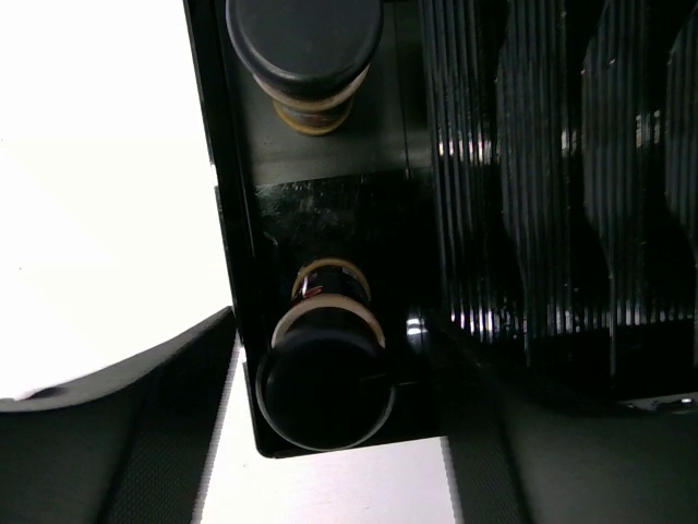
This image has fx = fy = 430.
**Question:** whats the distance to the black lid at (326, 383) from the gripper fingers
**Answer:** 4.0 cm

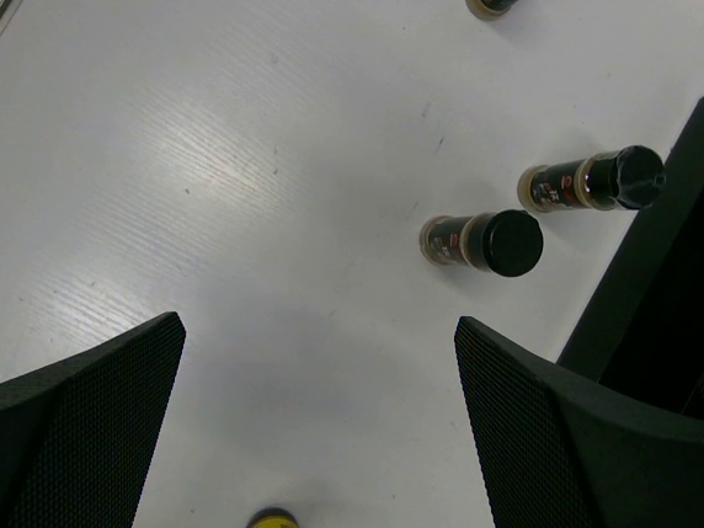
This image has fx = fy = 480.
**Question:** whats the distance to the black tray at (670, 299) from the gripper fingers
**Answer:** 35.0 cm

